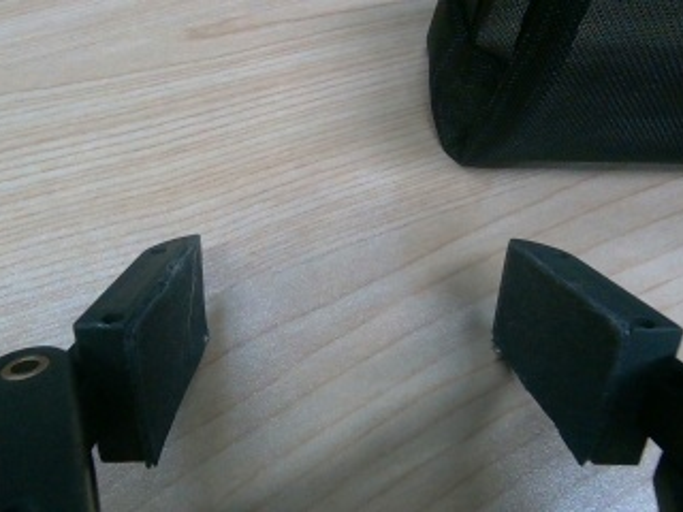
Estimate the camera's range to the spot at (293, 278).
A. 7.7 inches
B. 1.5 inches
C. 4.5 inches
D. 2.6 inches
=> C. 4.5 inches
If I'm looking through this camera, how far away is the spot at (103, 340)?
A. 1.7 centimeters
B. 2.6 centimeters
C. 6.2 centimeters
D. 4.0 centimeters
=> C. 6.2 centimeters
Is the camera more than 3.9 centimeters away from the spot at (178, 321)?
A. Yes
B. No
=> A. Yes
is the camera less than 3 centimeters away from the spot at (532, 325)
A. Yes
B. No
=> B. No
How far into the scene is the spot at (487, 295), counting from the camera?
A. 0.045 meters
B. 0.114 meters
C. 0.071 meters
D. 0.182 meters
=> B. 0.114 meters
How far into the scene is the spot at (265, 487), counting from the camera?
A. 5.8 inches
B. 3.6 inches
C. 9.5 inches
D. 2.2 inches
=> B. 3.6 inches
